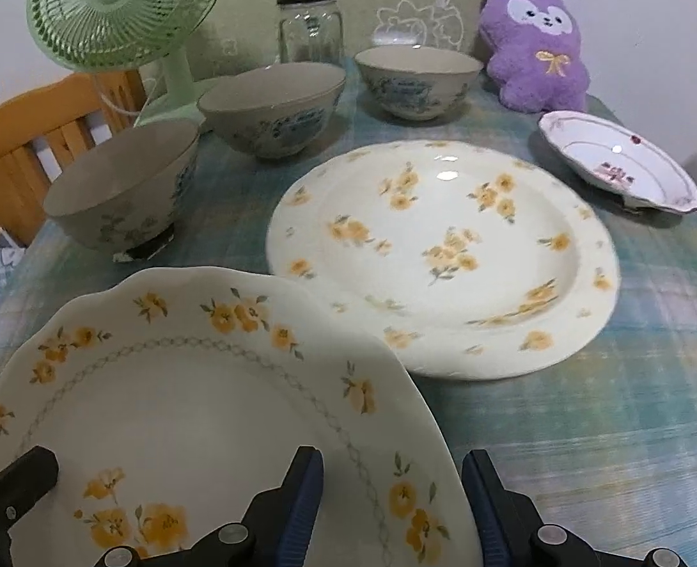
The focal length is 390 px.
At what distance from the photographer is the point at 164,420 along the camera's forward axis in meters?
0.14

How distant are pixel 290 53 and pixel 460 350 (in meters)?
0.40

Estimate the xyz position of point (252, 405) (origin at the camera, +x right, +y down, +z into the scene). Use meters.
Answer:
(-0.035, 0.043, 0.134)

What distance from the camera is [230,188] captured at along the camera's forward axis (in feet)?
1.05

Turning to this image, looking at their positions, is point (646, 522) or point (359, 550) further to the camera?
point (646, 522)

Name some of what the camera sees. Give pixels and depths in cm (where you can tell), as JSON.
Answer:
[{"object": "checked tablecloth", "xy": [616, 432], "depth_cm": 15.8}, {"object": "glass jar", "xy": [311, 29]}, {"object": "deep yellow-flowered plate", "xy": [444, 259], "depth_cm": 23.6}, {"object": "small pink-flowered plate", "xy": [616, 163], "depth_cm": 33.1}, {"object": "purple plush toy", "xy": [540, 48], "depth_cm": 37.4}]

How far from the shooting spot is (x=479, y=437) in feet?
0.54

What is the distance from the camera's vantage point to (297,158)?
1.126 ft

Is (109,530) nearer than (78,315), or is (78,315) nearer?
(109,530)

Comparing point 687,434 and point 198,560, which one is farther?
point 687,434

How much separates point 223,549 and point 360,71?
1.256 ft

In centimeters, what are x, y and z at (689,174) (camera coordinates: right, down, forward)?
(67.8, -27.2, 56.4)

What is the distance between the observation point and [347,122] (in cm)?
39.0

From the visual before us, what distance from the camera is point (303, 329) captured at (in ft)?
0.43

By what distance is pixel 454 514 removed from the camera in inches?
3.27

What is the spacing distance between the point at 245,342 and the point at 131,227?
0.15 metres

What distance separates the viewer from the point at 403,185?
276mm

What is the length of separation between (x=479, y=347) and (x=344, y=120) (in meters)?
0.32
